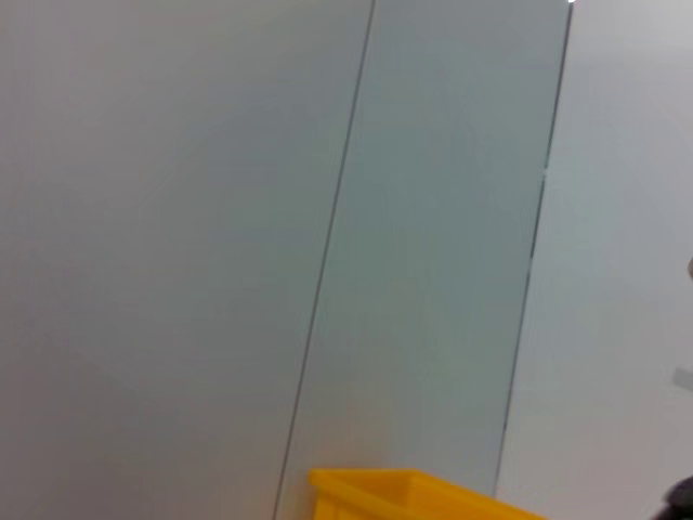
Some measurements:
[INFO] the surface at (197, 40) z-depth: 439 millimeters
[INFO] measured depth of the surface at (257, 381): 501 millimeters
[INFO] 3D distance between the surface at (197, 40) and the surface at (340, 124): 157 millimeters
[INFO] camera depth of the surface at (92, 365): 397 millimeters
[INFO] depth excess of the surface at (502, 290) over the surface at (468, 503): 231 millimeters
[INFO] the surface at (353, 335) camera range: 590 millimeters
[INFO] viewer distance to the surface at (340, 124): 560 millimeters
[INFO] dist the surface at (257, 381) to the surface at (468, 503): 226 millimeters
